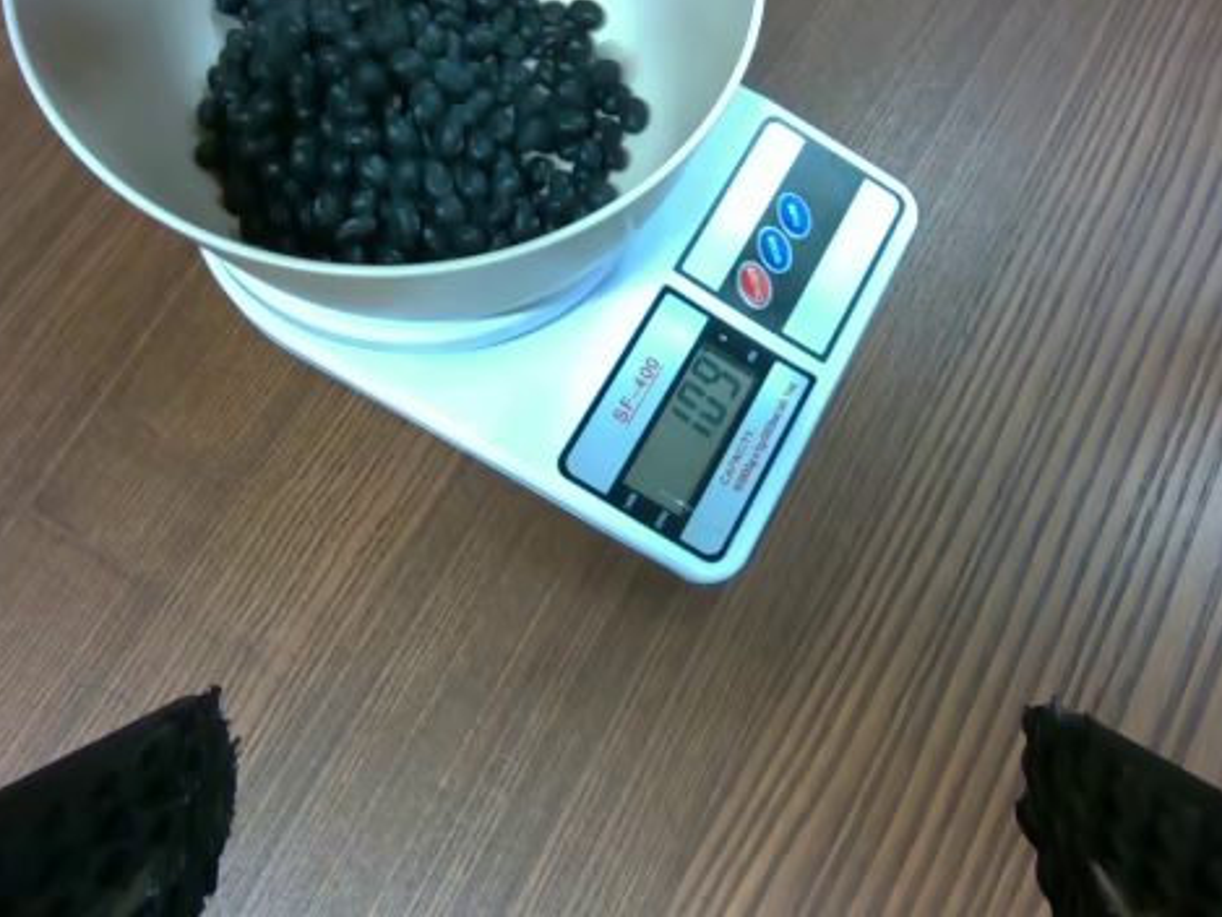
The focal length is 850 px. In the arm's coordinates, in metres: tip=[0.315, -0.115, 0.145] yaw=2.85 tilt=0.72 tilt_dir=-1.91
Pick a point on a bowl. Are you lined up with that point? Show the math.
Bowl: at (113, 35)
Spot straight below the gripper: (616, 704)
Offset right in the picture ≈ -0.127 m
Offset up in the picture ≈ 0.158 m
Picture right, in the arm's axes = (cos(yaw), sin(yaw)) = (cos(2.85), sin(2.85)) = (-0.958, 0.287)
Picture up, in the arm's axes = (-sin(yaw), cos(yaw)) = (-0.287, -0.958)
Move = offset right × picture right + offset up × picture up = -0.127 × (-0.958, 0.287) + 0.158 × (-0.287, -0.958) = (0.076, -0.188) m
Target = tip + move = (0.315, -0.115) + (0.076, -0.188) = (0.391, -0.303) m
Length of the move = √(0.076² + (-0.188)²) = 0.203 m
Lined up (within 0.02 m)? 0.203 ≥ 0.02, so no
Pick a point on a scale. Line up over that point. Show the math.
Scale: at (634, 394)
Spot straight below the gripper: (616, 704)
Offset right in the picture ≈ 0.003 m
Offset up in the picture ≈ 0.090 m
Picture right, in the arm's axes = (cos(yaw), sin(yaw)) = (cos(2.85), sin(2.85)) = (-0.958, 0.287)
Picture up, in the arm's axes = (-sin(yaw), cos(yaw)) = (-0.287, -0.958)
Move = offset right × picture right + offset up × picture up = 0.003 × (-0.958, 0.287) + 0.090 × (-0.287, -0.958) = (-0.029, -0.085) m
Target = tip + move = (0.315, -0.115) + (-0.029, -0.085) = (0.286, -0.200) m
Length of the move = √((-0.029)² + (-0.085)²) = 0.090 m
Lined up before the move (within 0.02 m)? 0.090 ≥ 0.02, so no
